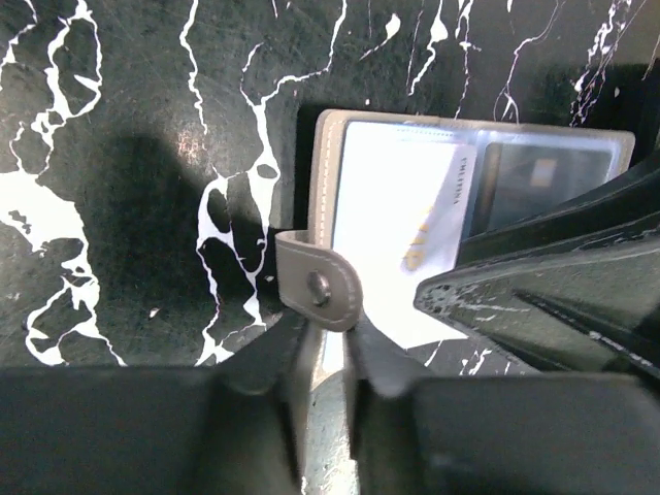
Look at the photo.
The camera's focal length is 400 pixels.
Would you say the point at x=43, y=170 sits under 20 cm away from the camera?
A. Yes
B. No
A
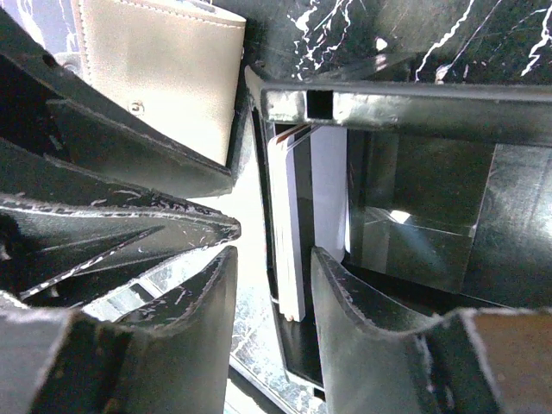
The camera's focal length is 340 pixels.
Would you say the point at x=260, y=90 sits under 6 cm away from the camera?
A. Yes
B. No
B
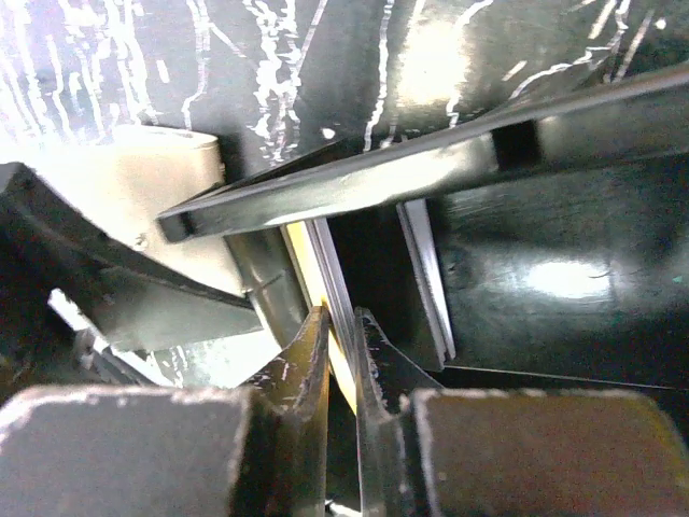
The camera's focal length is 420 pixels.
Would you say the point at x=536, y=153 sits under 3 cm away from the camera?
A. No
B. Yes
A
